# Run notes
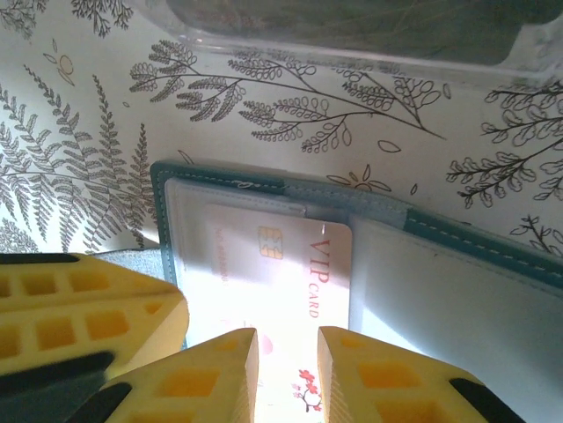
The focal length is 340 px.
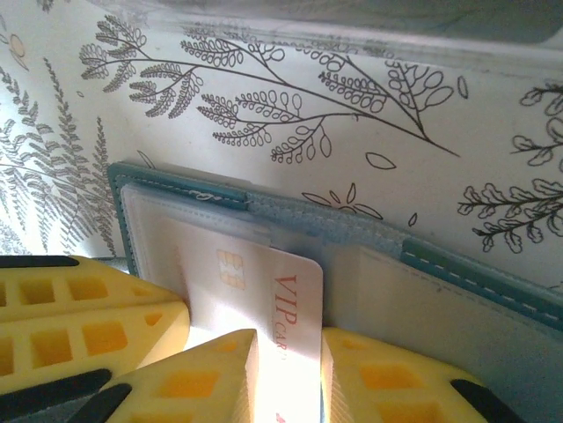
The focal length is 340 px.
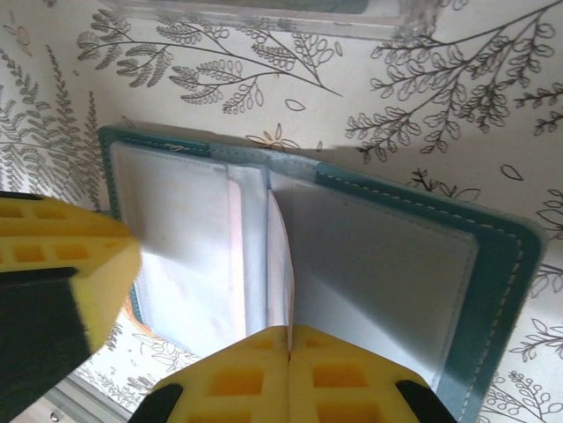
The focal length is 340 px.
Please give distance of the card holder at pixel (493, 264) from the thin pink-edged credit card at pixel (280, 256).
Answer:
approx. 65 mm
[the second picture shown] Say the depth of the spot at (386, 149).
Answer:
approx. 70 mm
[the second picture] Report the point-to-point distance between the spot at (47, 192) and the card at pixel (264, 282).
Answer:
approx. 123 mm
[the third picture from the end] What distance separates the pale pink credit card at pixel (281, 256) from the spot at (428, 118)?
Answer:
approx. 62 mm
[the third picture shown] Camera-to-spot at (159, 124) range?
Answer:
approx. 132 mm
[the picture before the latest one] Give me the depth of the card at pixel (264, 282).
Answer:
approx. 93 mm
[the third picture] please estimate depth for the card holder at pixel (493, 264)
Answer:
approx. 92 mm
